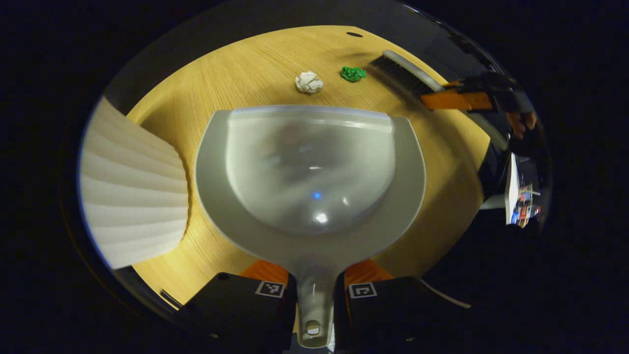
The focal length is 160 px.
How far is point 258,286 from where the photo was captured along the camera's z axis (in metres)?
0.062

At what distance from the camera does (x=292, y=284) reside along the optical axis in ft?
0.242

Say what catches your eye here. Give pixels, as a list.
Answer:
- green paper ball (353, 73)
- grey dustpan (309, 172)
- white ribbed garbage bin (132, 196)
- white paper ball (309, 82)
- broom (408, 73)

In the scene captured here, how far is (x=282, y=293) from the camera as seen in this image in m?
0.059

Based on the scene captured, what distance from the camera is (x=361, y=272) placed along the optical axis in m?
0.083
